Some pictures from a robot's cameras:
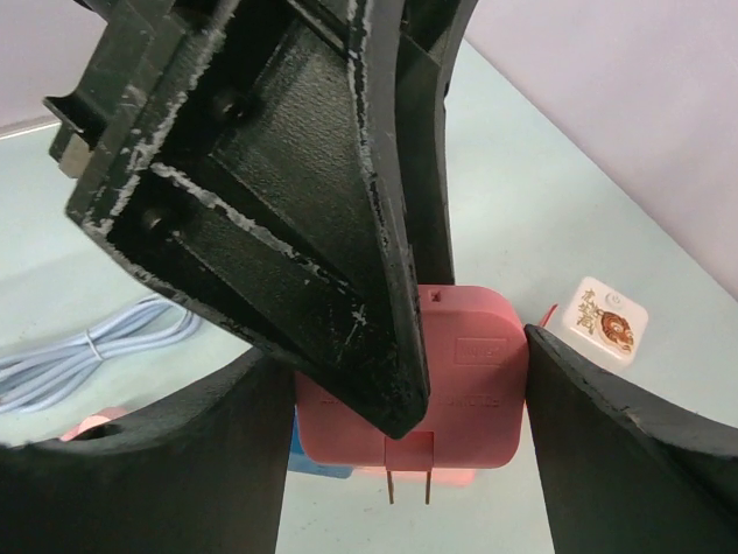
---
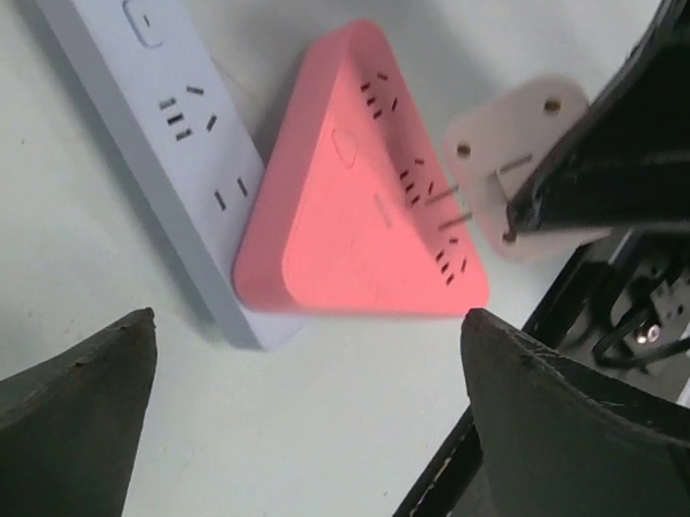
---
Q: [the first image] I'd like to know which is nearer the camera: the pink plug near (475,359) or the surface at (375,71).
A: the surface at (375,71)
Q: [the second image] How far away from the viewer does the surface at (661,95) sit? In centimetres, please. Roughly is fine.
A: about 19 cm
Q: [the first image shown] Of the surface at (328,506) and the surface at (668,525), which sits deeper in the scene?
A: the surface at (328,506)
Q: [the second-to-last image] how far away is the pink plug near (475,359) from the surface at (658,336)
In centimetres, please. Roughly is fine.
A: about 48 cm
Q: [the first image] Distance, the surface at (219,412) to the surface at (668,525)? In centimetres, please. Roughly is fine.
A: about 7 cm
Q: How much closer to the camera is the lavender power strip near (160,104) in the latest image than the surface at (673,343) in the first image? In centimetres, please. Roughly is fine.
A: 30 cm
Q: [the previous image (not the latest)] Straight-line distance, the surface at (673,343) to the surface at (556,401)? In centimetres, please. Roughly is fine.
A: about 50 cm
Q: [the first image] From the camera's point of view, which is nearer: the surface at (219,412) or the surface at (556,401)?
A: the surface at (219,412)
